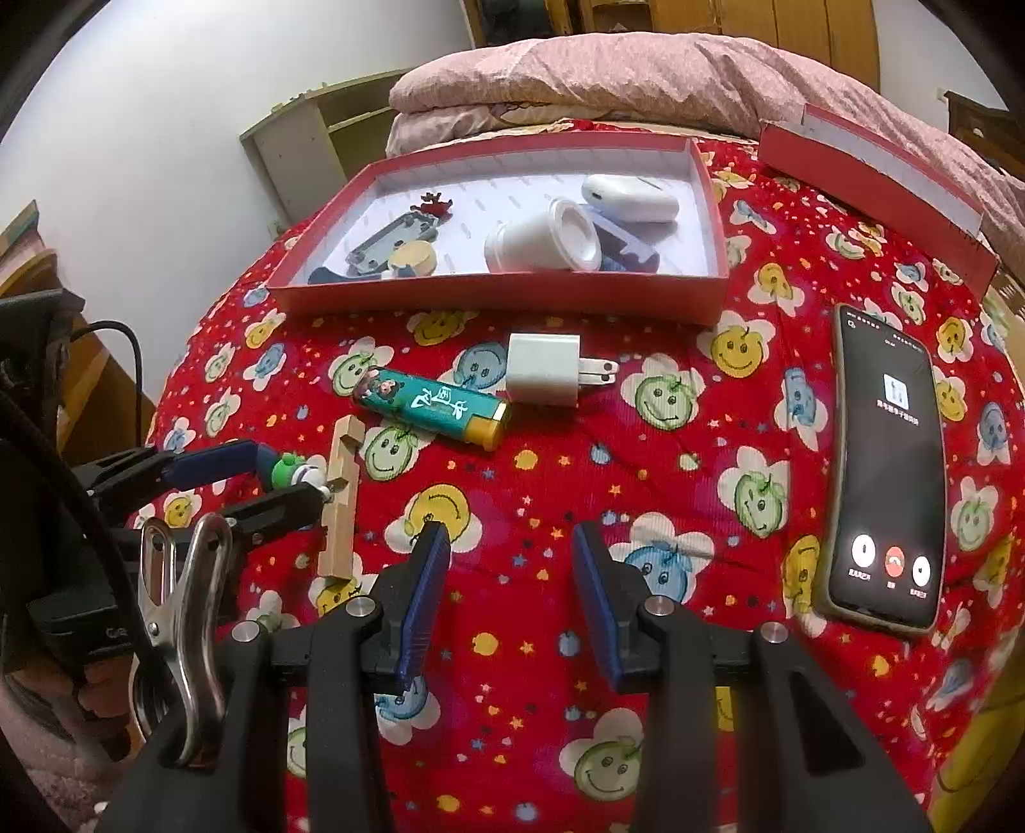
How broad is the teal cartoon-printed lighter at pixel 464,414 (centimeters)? 2.2
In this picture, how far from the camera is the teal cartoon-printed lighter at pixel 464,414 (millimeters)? 163
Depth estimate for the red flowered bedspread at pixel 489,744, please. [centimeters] 11.0
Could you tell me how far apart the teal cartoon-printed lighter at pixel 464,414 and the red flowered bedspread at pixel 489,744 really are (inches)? 5.2
